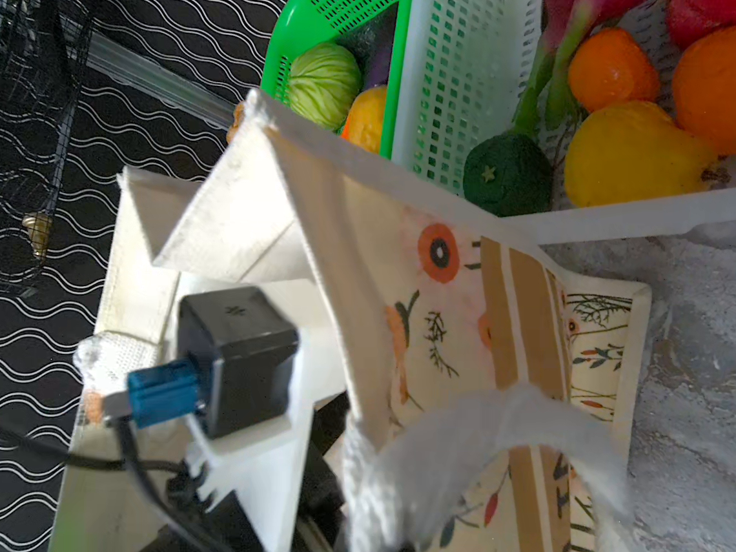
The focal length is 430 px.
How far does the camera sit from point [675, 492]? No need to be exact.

0.26 metres

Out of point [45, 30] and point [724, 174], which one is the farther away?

Point [45, 30]

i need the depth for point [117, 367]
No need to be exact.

0.21 metres

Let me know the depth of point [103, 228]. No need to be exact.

0.67 metres

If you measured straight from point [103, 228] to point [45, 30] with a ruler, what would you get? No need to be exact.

0.25 metres

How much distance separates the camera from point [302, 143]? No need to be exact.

0.12 metres

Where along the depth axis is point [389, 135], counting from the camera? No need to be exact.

0.38 metres

